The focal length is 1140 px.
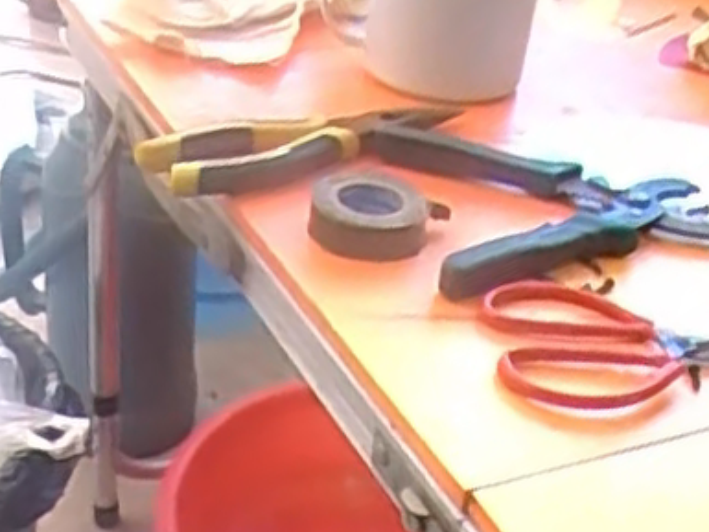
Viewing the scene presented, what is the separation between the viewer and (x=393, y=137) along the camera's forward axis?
57.9cm

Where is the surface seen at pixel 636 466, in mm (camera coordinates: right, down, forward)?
(100, 71, 412)

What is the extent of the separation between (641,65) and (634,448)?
0.37 m

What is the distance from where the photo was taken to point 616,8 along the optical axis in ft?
2.64

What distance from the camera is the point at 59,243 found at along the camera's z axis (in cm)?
102.0

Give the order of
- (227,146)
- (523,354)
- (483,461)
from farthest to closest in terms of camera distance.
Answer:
(227,146)
(523,354)
(483,461)

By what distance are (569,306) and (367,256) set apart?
91mm

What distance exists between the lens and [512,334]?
0.47 meters

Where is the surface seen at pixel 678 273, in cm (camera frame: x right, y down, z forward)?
(14.8, 0.3, 53.0)

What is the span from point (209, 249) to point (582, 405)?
204 mm

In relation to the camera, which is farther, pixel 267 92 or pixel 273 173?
pixel 267 92

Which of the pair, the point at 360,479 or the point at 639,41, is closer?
the point at 639,41

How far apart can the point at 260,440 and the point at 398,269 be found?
0.59 m

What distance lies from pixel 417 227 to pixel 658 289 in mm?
110

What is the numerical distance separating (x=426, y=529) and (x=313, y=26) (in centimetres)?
39.9

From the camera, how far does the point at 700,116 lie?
27.34 inches

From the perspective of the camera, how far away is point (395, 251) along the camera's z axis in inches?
20.03

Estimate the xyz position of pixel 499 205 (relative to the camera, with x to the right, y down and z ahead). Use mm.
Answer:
(70, -29, 552)

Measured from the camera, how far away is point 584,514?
1.267ft

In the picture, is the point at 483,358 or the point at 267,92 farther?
the point at 267,92

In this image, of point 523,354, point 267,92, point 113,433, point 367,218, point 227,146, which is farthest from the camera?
point 113,433

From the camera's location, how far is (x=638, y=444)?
1.394 feet

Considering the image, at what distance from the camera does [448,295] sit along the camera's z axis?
49.2 centimetres
